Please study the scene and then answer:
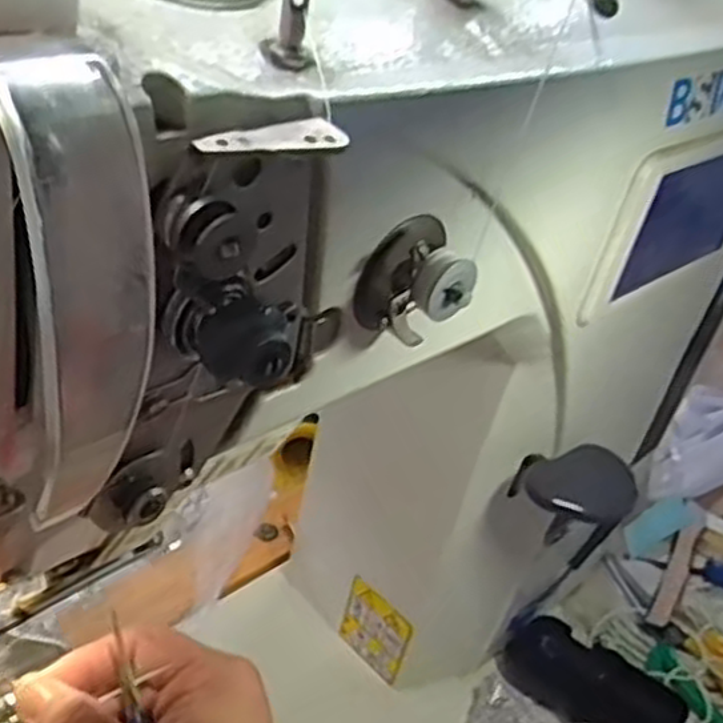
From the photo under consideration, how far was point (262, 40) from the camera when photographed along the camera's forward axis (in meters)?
0.239

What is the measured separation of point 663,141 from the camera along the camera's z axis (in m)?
0.354

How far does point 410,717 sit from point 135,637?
27.7cm

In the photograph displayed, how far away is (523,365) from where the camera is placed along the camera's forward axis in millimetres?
422

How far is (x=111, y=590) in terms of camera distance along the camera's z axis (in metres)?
0.580

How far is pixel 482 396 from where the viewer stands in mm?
443

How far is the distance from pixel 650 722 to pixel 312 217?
0.435 m

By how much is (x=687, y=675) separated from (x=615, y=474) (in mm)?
208

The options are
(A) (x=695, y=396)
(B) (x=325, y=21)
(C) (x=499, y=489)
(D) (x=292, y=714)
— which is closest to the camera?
(B) (x=325, y=21)

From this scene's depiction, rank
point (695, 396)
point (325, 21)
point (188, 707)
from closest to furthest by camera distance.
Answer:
point (325, 21), point (188, 707), point (695, 396)

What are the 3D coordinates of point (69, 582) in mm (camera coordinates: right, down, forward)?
(-96, 73, 301)

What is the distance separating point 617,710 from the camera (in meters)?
0.560

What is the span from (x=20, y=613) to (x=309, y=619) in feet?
1.090

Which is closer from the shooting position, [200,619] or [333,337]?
[333,337]

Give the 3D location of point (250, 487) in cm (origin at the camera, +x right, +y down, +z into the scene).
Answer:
(-8.0, 9.2, 66.8)

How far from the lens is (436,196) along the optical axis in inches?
11.13

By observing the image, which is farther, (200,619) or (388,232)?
(200,619)

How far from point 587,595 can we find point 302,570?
0.206m

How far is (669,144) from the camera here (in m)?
0.358

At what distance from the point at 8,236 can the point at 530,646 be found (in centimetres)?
49.2

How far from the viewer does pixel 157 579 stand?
60.2 centimetres

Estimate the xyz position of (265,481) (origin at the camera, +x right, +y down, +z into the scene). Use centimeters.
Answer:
(-7.1, 8.9, 68.0)

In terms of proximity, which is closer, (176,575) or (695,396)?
(176,575)
